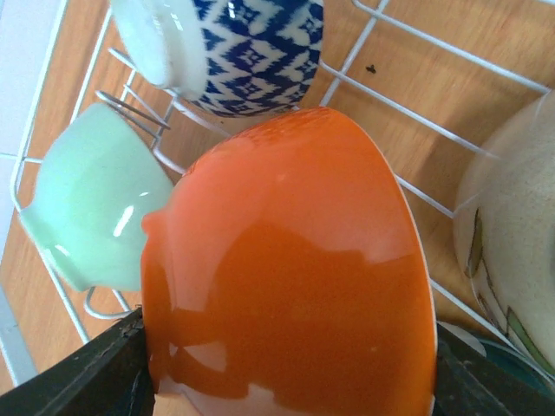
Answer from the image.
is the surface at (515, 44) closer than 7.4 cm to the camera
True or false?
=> false
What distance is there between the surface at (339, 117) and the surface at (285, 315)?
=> 5.2 cm
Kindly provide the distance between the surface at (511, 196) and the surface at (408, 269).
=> 5.2 cm
